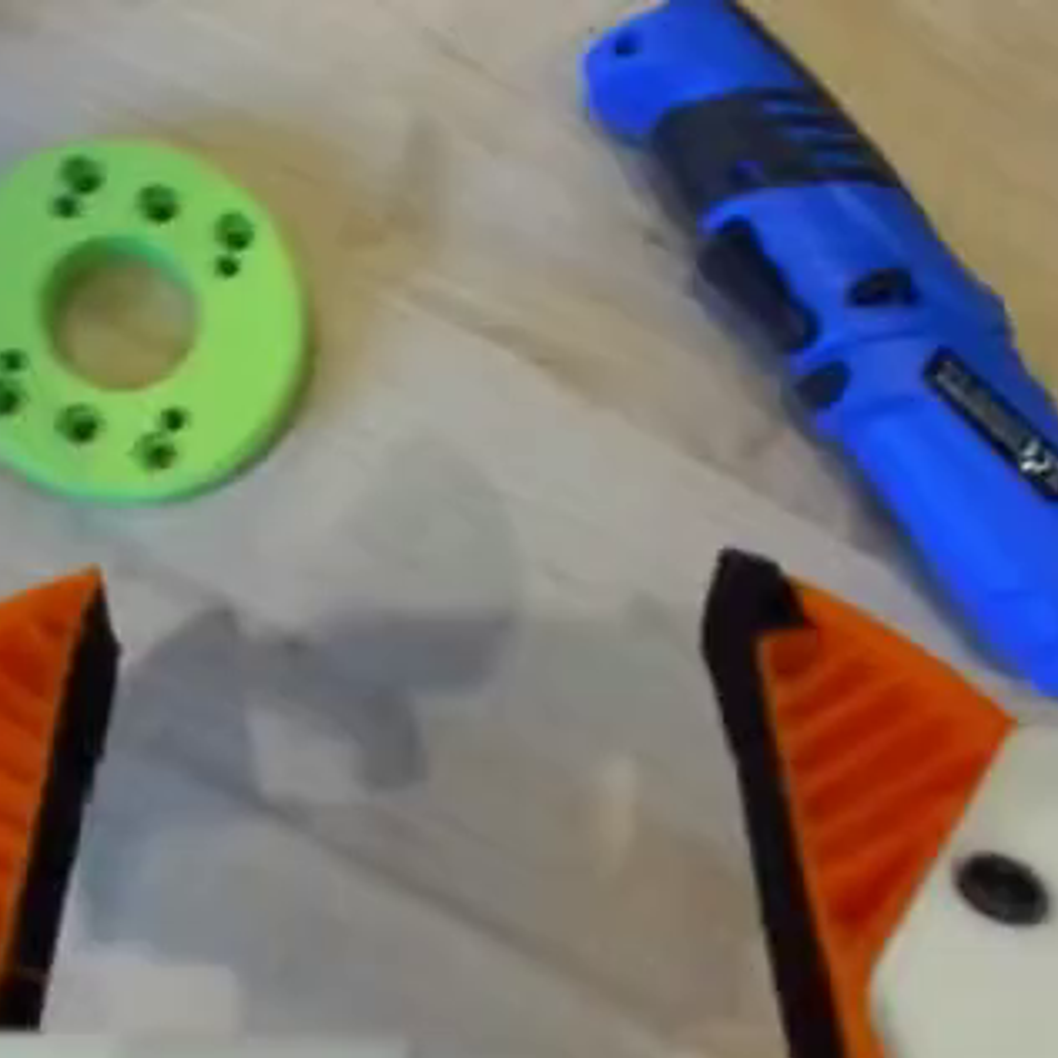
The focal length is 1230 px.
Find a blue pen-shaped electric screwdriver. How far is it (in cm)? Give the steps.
Pixel: (832, 266)
Edge pixels: (837, 445), (1006, 314)
Apparent size = √((1006 − 837)² + (445 − 314)²) = 214 px
Real size ≈ 5.1 cm
Depth = focal length × real size / apparent size = 1230 × 5.1 / 214 = 29.3 cm
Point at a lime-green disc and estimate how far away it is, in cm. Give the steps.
Pixel: (102, 199)
Edge pixels: (118, 142), (118, 500)
Apparent size = 500 − 142 = 358 px
Real size ≈ 9.4 cm
Depth = focal length × real size / apparent size = 1230 × 9.4 / 358 = 32.3 cm
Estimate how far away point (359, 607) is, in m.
0.328
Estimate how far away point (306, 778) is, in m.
0.322
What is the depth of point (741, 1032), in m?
0.320
